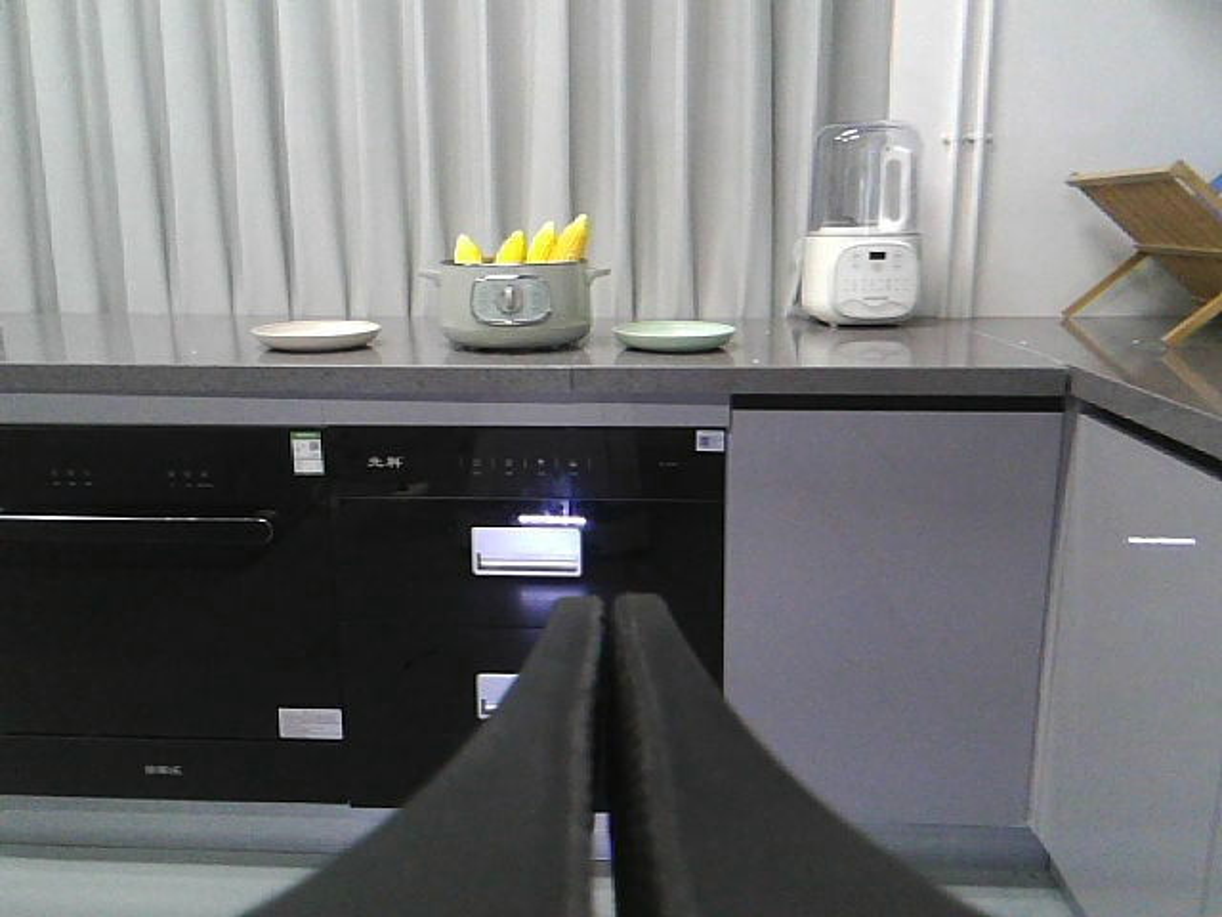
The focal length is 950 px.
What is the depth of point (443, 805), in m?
0.072
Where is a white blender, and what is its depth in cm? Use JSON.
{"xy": [863, 243], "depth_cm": 171.6}
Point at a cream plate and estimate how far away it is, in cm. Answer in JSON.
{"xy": [281, 335], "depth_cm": 149.0}
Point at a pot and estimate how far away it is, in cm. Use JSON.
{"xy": [499, 306], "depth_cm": 142.4}
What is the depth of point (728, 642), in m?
1.451
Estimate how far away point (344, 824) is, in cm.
155.5
